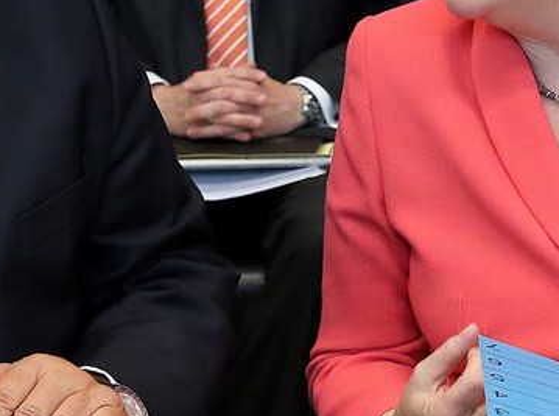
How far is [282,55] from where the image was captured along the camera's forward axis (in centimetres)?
311

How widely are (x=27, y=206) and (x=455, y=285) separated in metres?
0.46

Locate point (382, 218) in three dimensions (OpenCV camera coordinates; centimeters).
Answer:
(11, 1, 163)

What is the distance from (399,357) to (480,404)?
0.31 meters

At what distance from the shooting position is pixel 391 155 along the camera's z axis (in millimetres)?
1607

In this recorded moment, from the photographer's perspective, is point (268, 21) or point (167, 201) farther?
point (268, 21)

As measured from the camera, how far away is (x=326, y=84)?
2899 mm

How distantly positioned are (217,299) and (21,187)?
26cm

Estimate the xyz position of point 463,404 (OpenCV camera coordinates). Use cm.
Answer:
(16, 17, 133)

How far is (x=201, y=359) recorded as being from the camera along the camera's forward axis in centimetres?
160

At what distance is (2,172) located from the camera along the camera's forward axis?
1.57m

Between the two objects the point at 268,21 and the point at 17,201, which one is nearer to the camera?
the point at 17,201

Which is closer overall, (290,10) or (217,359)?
(217,359)

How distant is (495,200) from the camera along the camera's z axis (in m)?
1.53

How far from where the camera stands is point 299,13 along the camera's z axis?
3.11 meters

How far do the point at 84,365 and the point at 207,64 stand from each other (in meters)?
1.64

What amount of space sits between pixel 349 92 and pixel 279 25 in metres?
1.48

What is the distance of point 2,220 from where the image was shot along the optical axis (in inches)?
61.3

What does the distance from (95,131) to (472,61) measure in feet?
1.40

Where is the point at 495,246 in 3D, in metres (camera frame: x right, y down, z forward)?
(0.23, 0.04, 1.55)

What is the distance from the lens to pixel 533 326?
1.52 metres
